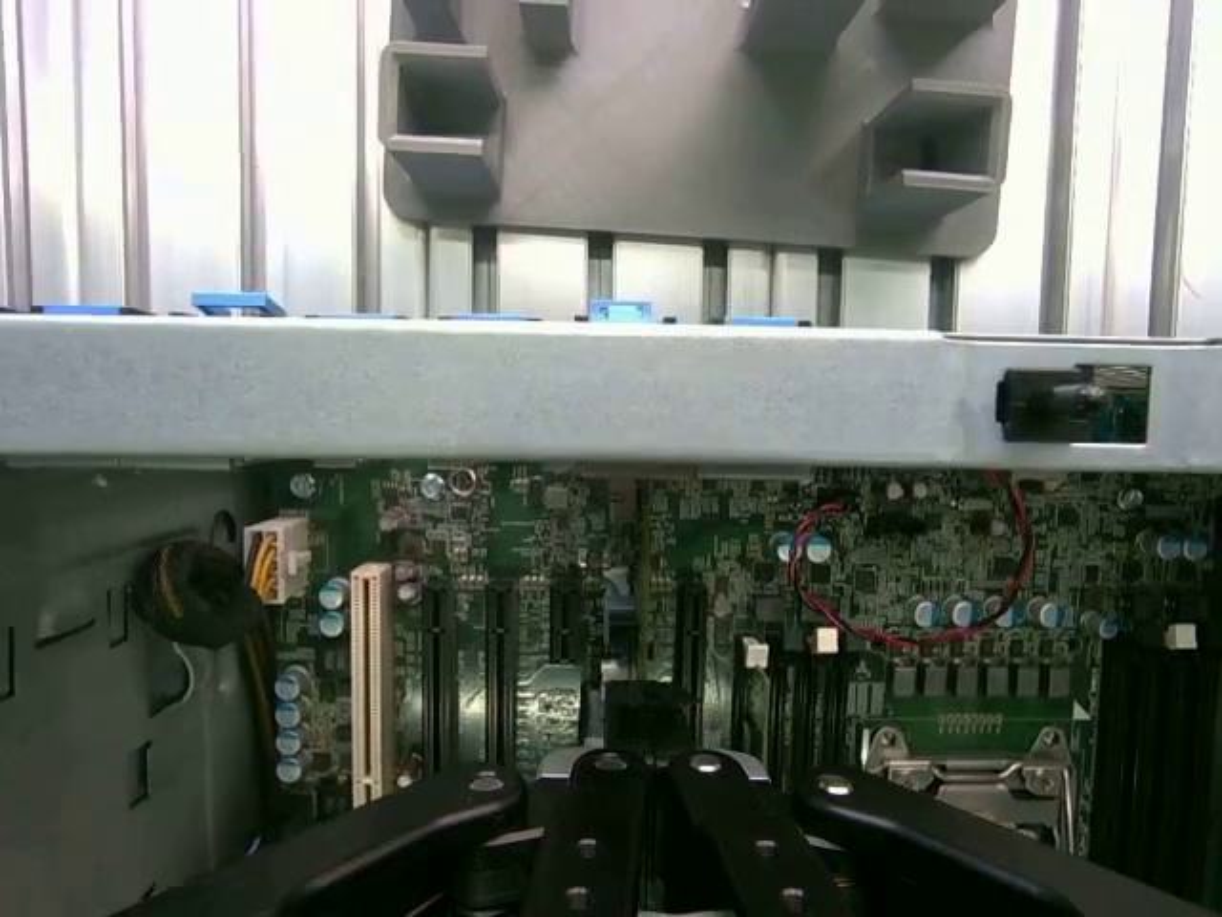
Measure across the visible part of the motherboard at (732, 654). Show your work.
Physical size ≈ 27.4 cm
Endpoints: (279, 643), (1102, 663)
Apparent size = √((1102 − 279)² + (663 − 643)²) = 823 px
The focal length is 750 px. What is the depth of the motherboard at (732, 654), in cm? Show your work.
Distance from the camera = focal length × physical size / apparent size = 750 × 27.4 / 823 = 25.0 cm
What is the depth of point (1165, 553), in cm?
24.0
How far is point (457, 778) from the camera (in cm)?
10.1
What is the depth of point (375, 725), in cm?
23.5
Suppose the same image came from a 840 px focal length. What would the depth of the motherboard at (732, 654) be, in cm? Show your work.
Distance from the camera = focal length × physical size / apparent size = 840 × 27.4 / 823 = 28.0 cm
